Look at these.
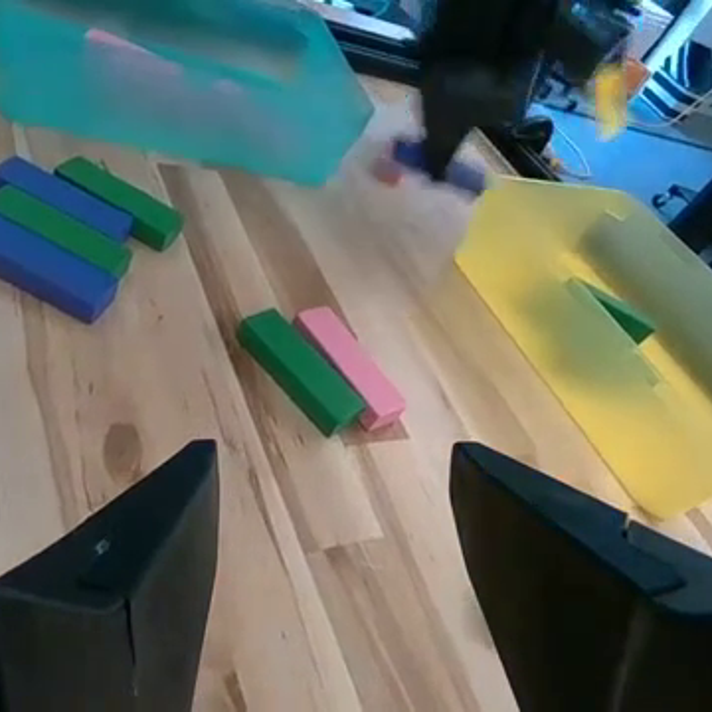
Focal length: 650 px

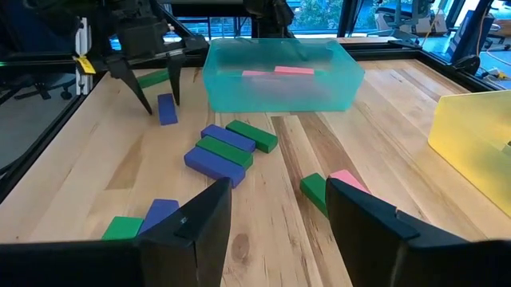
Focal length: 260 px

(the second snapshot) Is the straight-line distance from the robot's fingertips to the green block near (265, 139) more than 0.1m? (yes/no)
Yes.
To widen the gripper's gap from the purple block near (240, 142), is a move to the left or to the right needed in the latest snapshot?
right
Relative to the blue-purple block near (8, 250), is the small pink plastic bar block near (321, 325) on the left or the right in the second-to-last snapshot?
right
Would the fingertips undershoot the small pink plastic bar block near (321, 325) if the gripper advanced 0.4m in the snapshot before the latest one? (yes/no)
No.
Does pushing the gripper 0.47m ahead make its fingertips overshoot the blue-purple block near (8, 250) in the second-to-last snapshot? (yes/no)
Yes.
